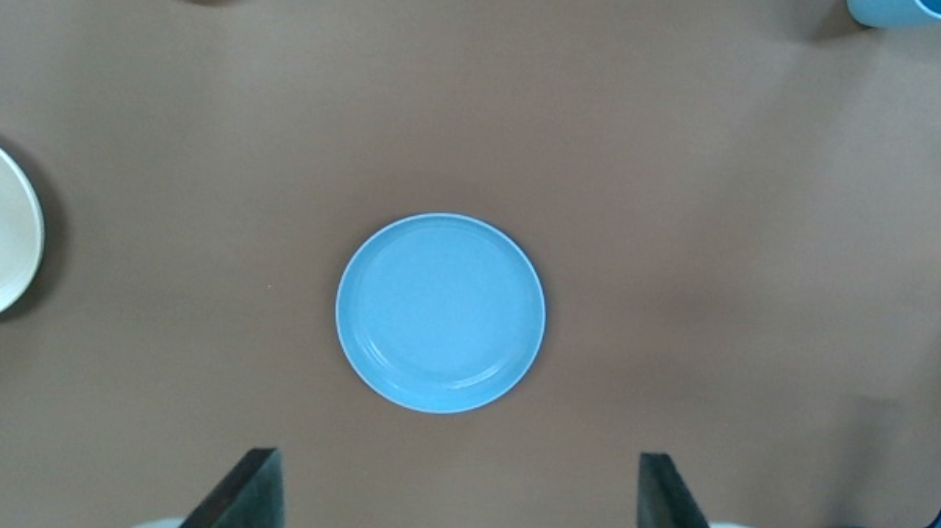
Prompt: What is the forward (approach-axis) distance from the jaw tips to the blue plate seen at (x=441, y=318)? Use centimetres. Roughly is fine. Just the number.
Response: 43

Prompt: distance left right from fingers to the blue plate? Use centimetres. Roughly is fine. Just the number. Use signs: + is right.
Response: -5

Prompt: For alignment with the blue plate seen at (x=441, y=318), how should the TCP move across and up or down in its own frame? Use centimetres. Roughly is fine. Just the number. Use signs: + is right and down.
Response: [-5, 6]

